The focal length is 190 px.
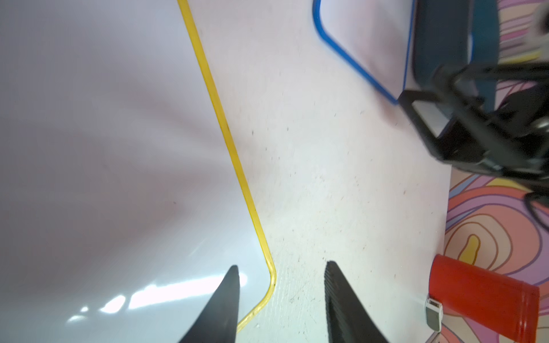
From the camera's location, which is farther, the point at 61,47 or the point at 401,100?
the point at 401,100

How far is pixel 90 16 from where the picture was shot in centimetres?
9.5

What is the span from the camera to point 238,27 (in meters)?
0.143

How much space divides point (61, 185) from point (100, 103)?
0.136ft

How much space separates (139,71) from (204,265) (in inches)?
4.76

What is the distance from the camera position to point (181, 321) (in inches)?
4.98

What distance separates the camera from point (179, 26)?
0.119 meters

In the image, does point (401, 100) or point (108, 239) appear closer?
point (108, 239)

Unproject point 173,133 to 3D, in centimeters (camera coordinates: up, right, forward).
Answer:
(2.1, -6.4, 12.0)

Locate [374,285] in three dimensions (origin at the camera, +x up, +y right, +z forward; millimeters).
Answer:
(-163, 148, 286)

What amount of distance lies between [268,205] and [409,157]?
318 mm

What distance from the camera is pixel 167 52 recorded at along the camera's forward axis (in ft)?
0.379

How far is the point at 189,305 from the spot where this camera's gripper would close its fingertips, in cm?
7.6

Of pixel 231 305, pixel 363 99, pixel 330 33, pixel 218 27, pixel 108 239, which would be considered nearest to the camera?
pixel 231 305

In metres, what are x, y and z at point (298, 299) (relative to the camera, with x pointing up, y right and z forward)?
(-0.122, 0.022, 0.191)

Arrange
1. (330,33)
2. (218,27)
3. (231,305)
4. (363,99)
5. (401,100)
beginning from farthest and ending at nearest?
(363,99)
(401,100)
(330,33)
(218,27)
(231,305)

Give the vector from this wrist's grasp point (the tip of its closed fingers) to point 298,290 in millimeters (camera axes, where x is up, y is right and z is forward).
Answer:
(-63, 22, 95)

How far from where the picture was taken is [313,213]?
0.200 meters

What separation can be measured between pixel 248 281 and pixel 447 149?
0.252 m

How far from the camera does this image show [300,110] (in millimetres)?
184

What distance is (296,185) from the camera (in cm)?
18.4

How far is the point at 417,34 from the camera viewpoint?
31.8 cm

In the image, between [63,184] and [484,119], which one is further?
[484,119]

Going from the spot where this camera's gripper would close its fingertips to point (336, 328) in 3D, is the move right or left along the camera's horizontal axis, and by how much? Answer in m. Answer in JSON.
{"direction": "right", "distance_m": 0.025}

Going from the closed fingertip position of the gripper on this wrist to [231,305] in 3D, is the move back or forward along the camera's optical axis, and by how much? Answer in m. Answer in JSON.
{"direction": "back", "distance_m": 0.018}

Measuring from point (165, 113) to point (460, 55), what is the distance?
386mm

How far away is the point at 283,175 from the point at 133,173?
0.110 metres
